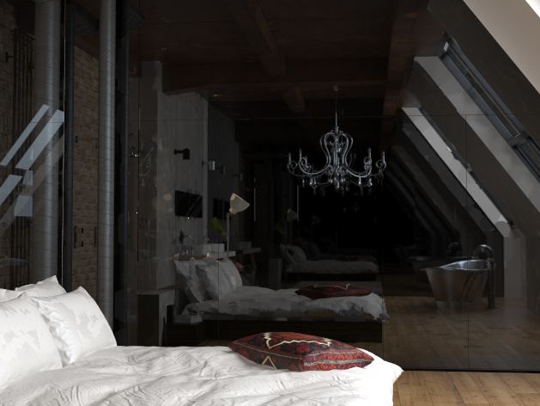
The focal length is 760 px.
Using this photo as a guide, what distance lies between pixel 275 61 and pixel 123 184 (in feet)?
5.29

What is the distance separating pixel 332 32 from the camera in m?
6.15

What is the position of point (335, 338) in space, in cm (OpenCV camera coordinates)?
(52, 108, 606)

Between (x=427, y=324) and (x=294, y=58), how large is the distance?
2.37m

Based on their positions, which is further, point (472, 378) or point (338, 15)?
point (338, 15)

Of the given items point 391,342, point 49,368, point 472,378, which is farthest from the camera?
point 391,342

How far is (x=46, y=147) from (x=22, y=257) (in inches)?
31.8

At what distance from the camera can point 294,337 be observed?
398 centimetres

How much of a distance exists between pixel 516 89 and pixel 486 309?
173 cm

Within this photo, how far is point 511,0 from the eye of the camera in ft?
16.8

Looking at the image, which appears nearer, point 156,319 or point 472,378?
point 472,378

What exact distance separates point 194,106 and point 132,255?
4.37 feet

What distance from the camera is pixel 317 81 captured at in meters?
6.16

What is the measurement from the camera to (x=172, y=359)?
4068 mm

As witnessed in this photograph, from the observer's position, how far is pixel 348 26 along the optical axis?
614 centimetres

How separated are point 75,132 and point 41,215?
4.83 ft

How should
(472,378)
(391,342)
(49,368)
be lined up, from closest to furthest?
(49,368)
(472,378)
(391,342)

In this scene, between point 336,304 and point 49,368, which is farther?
point 336,304

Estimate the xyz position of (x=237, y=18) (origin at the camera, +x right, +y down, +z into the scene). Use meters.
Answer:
(-0.27, -1.52, 6.26)

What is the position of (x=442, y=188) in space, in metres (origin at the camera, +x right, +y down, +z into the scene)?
(1.36, -0.11, 5.99)

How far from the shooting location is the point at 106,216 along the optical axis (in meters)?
6.09

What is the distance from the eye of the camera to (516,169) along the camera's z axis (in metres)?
5.92

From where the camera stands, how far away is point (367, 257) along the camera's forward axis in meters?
6.05
